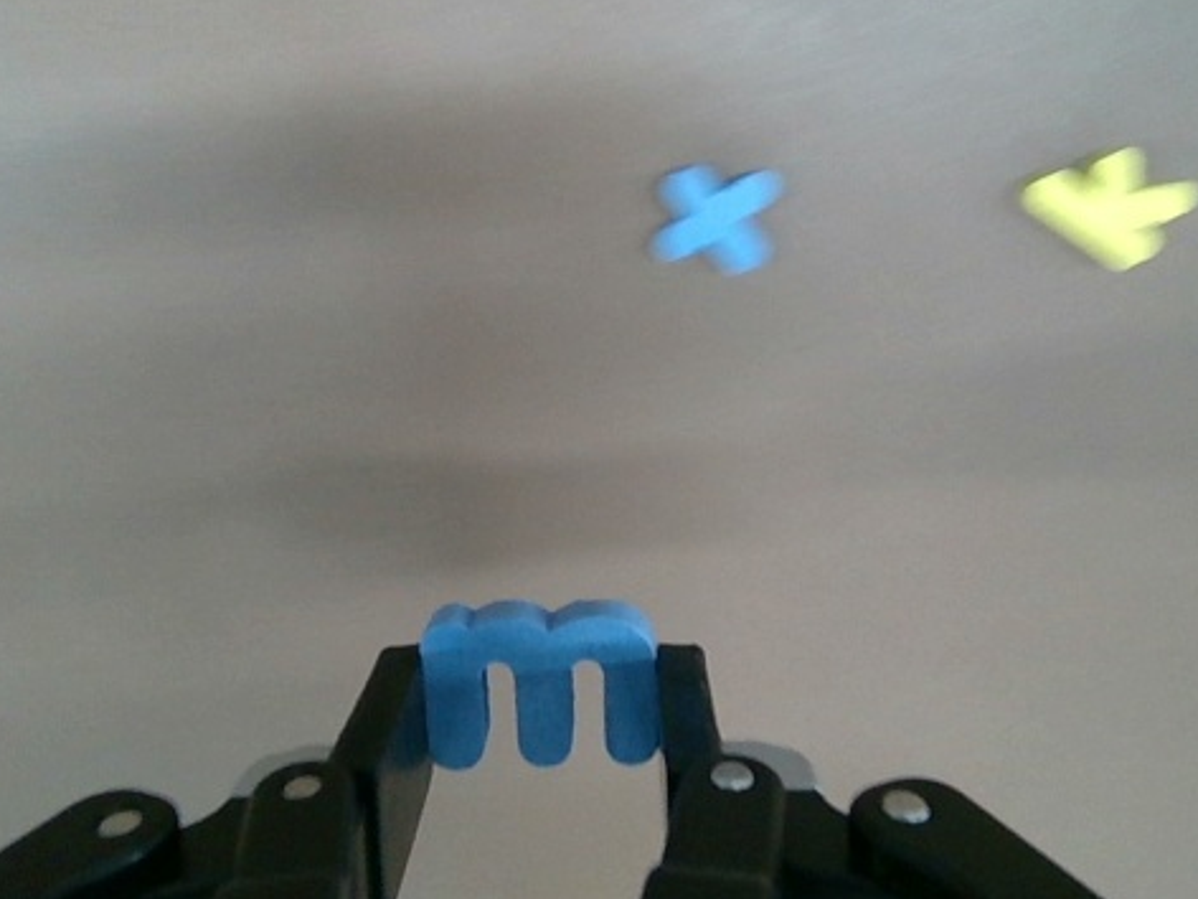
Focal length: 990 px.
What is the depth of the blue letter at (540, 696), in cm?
15.5
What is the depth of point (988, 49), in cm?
23.3
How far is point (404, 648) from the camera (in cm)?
15.5
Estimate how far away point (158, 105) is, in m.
0.239
